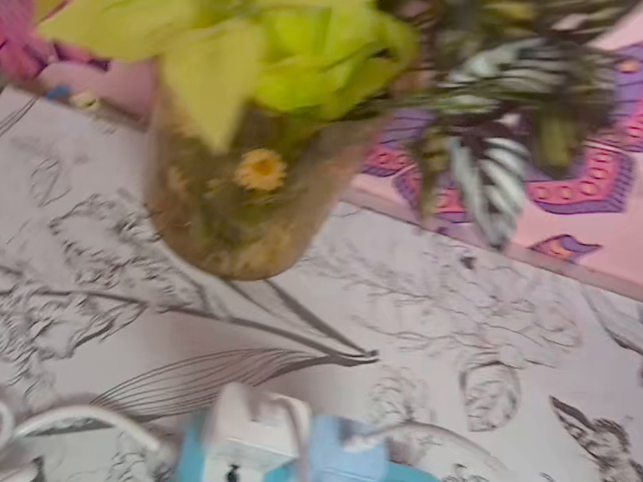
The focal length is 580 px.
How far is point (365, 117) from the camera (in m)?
0.309
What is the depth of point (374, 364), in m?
0.422
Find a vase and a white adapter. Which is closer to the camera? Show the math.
Vase: pixel (239, 204), depth ≈ 36.9 cm
White adapter: pixel (251, 438), depth ≈ 29.9 cm
Compare the depths: 29.9 < 36.9
Closer to the camera: white adapter
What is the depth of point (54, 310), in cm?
38.5
